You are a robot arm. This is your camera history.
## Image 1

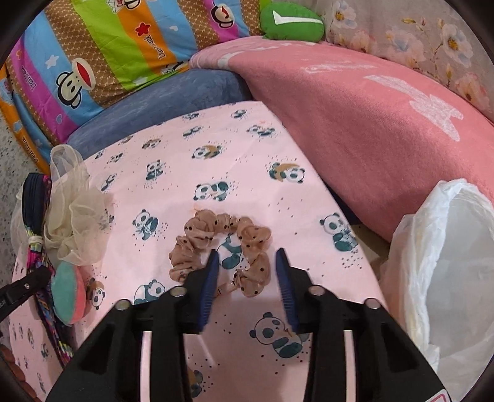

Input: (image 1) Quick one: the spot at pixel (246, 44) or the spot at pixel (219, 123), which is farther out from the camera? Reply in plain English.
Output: Looks like the spot at pixel (246, 44).
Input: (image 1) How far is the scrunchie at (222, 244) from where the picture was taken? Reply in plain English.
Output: That's 14.6 cm.
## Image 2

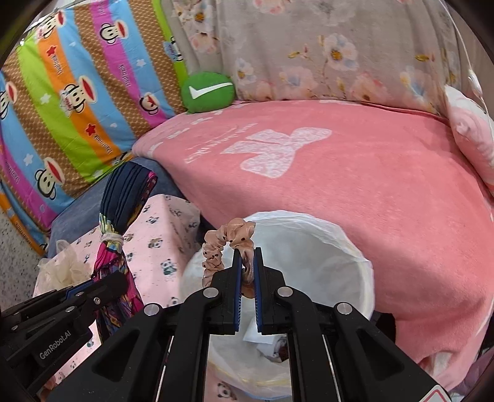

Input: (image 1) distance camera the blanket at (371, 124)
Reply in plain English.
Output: About 23.0 cm from the camera.
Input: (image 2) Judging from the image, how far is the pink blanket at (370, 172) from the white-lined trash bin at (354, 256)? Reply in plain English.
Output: Around 17.8 cm, point to point.
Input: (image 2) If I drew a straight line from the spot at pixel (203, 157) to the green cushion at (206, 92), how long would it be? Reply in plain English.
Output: Somewhere around 79.2 cm.
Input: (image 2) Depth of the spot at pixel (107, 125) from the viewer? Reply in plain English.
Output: 76.4 cm from the camera.
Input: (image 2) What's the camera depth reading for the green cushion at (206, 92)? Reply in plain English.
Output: Around 102.5 cm.
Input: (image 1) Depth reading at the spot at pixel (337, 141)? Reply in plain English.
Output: About 31.6 cm from the camera.
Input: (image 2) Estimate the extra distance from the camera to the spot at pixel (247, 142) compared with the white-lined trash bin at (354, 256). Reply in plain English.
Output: Approximately 28.9 cm.
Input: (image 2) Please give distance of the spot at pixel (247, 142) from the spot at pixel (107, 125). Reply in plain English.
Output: Around 85.1 cm.
